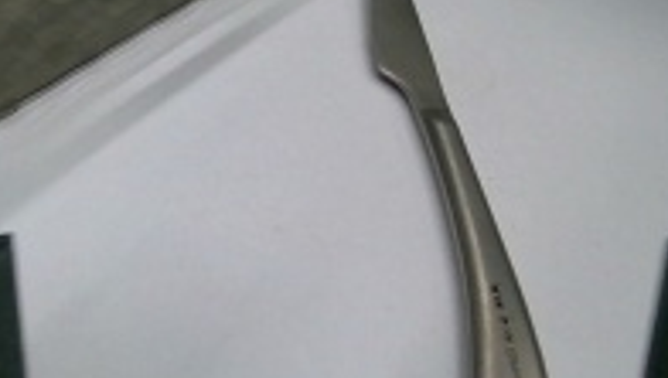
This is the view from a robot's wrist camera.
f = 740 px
[request] Checking: how far is the point at [46, 63] from the point at [117, 25]? In cm, please.
[reply] around 3.3 cm
[request] depth check: the point at [472, 151] vs the point at [49, 8], which is farther
[reply] the point at [472, 151]
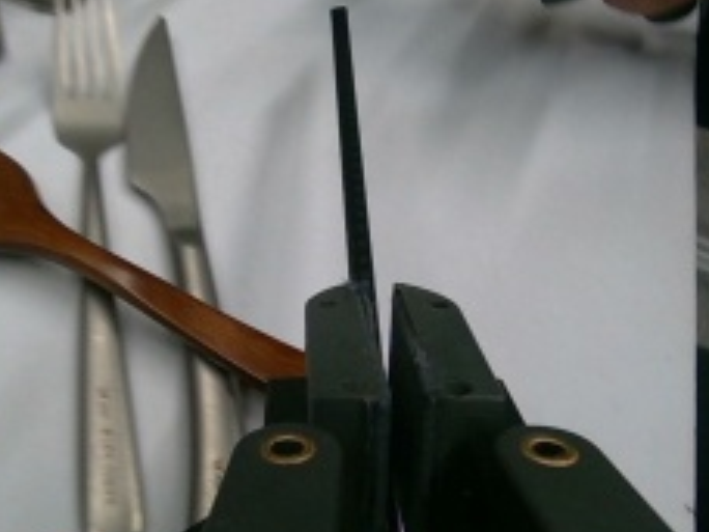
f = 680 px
[request] Checking: how far is the point at [38, 129] from the point at [20, 113]? In cm, please.
[reply] around 1.0 cm
[request] depth check: the point at [38, 129] vs the point at [191, 14], which is farther
[reply] the point at [191, 14]
